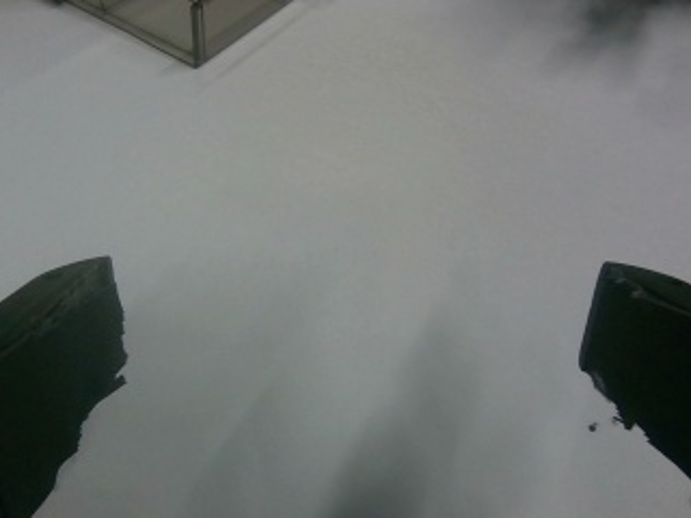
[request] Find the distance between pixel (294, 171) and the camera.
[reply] 19.1 cm
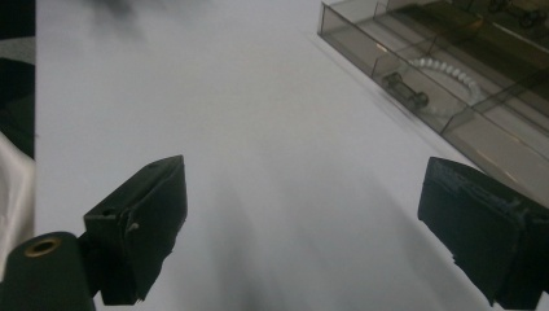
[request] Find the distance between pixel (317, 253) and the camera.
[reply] 14.2 cm
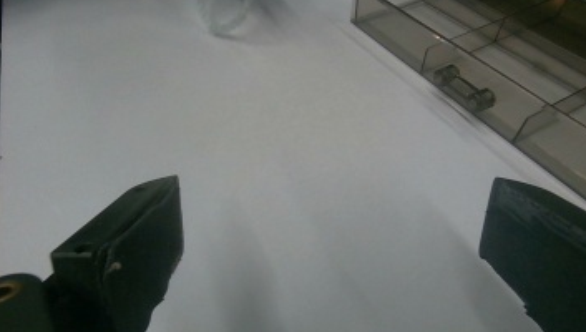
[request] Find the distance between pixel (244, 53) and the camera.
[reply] 25.1 cm
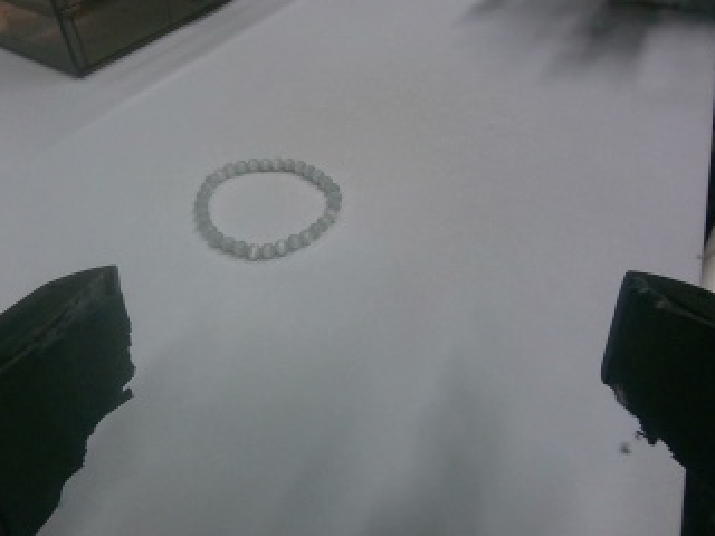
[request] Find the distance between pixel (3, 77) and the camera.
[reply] 27.2 cm
